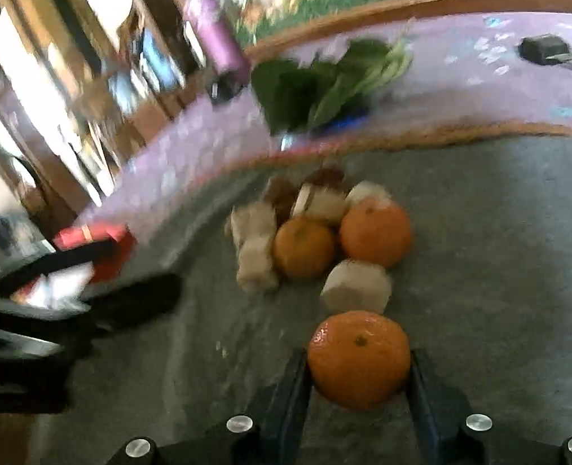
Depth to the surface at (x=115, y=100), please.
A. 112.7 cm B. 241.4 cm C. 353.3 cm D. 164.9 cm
A
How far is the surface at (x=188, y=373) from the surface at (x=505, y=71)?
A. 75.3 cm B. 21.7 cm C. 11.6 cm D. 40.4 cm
D
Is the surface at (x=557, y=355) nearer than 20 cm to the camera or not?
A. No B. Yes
B
